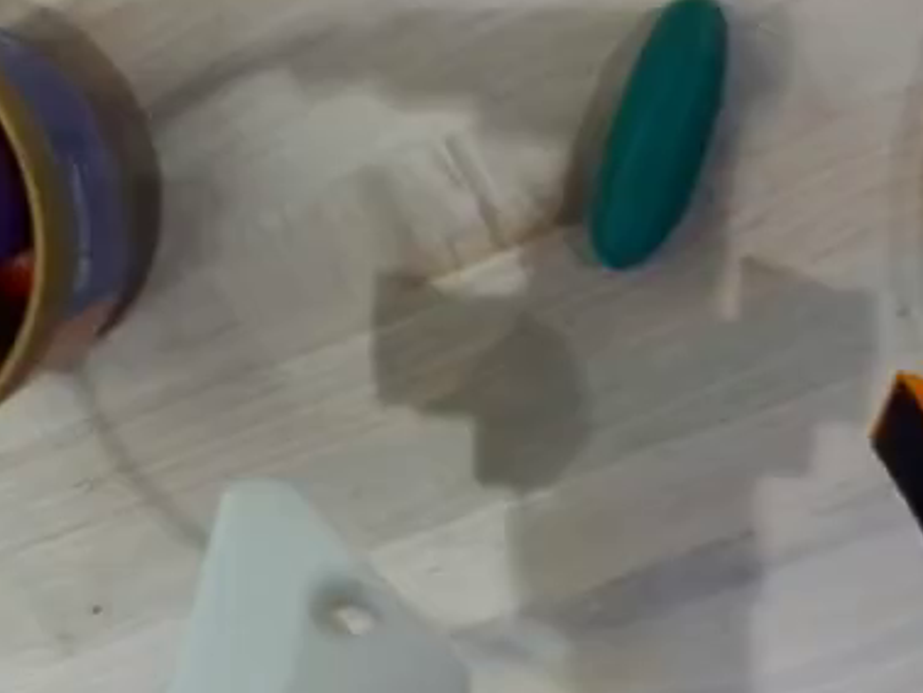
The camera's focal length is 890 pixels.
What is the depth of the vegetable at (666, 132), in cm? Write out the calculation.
True size ≈ 3.5 cm
Edge pixels: (610, 116), (709, 145)
Apparent size = sqrt((709 - 610)^2 + (145 - 116)^2) = 103 px
Distance from the camera = focal length * true size / apparent size = 890 * 3.5 / 103 = 30.2 cm
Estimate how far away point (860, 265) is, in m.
0.333
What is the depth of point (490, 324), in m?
0.344
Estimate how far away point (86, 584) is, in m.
0.368
